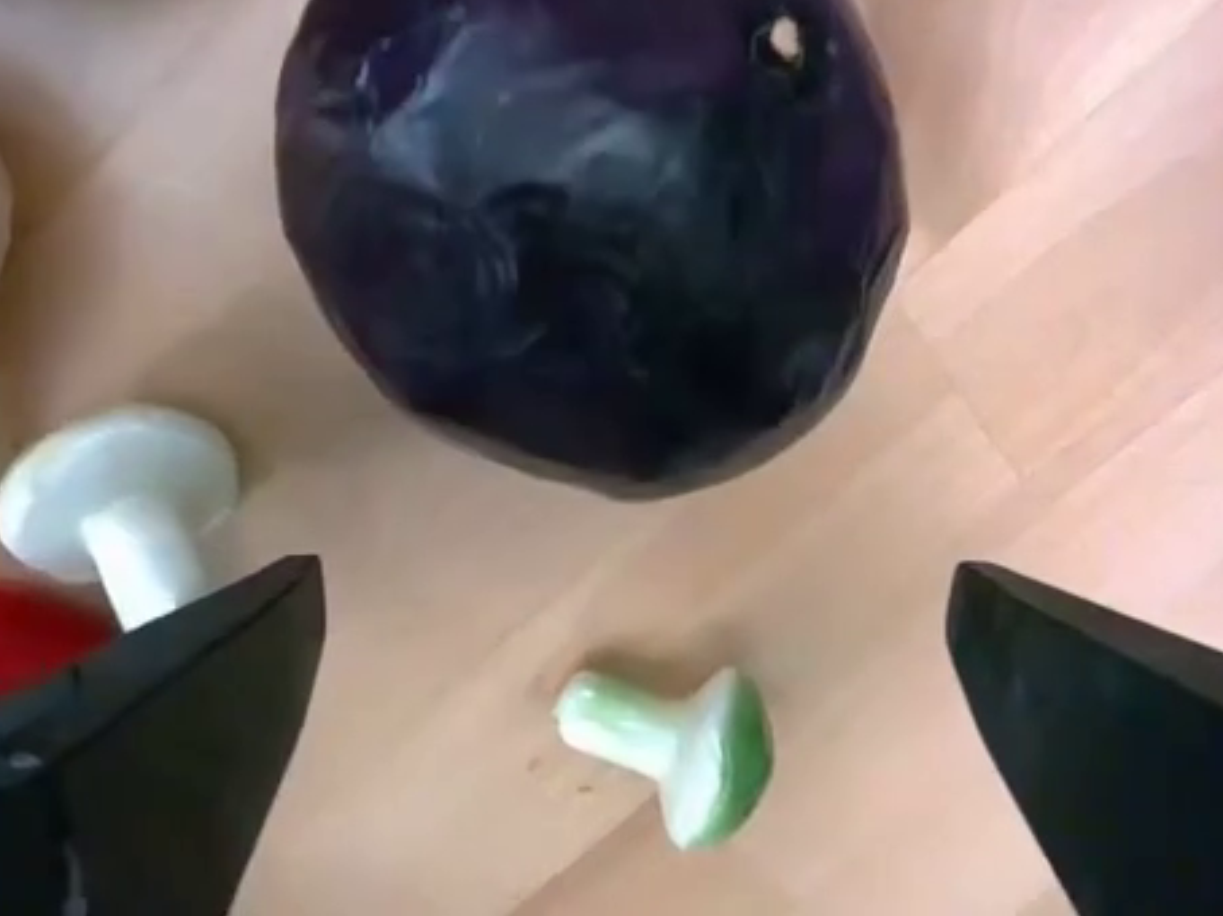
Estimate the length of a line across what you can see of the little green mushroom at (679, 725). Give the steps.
Actual span: about 2.5 cm
Edge pixels: (638, 771), (733, 669)
Span in the image = sqrt((733 - 638)^2 + (771 - 669)^2) = 139 px
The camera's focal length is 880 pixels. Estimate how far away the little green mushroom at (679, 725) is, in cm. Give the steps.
Distance = focal length * actual span / span in the image = 880 * 2.5 / 139 = 15.8 cm
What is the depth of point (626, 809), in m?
0.174
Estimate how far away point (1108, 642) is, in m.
0.079
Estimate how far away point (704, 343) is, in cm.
8.0
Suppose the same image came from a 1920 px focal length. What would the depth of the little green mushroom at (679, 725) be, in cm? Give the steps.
Distance = focal length * actual span / span in the image = 1920 * 2.5 / 139 = 34.5 cm
